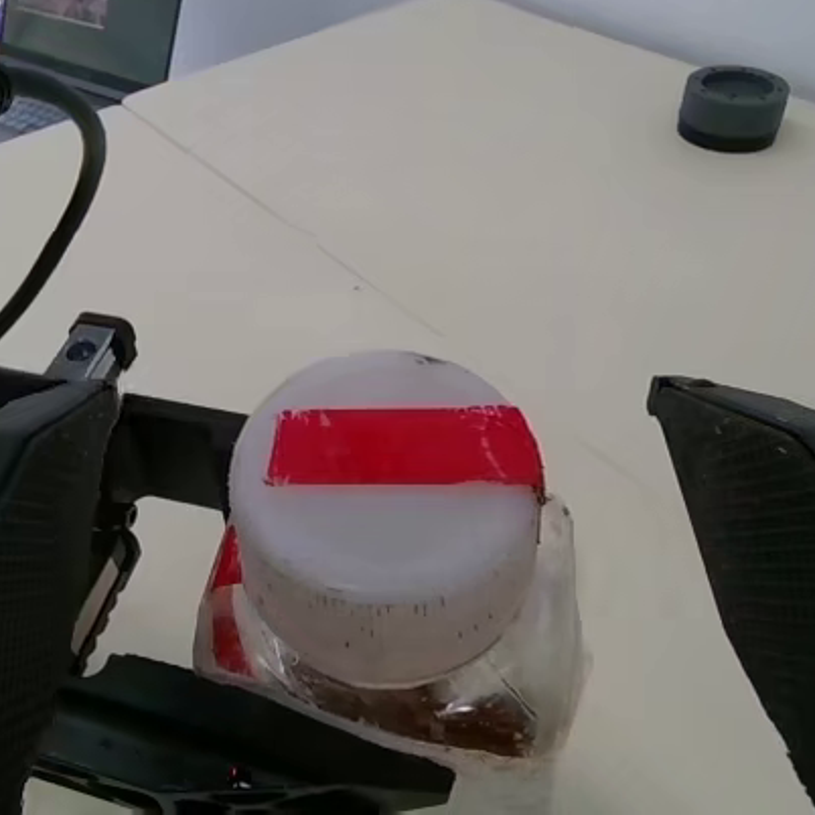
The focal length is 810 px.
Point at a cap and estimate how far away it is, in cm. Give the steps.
Position in the image: (386, 501)
Endpoints: (386, 351), (386, 686)
Apparent size = 686 - 351 = 335 px
Real size ≈ 4.3 cm
Distance = focal length · real size / apparent size = 810 · 4.3 / 335 = 10.4 cm
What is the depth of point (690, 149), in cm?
52.7
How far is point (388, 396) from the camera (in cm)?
10.6
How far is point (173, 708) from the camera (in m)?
0.12
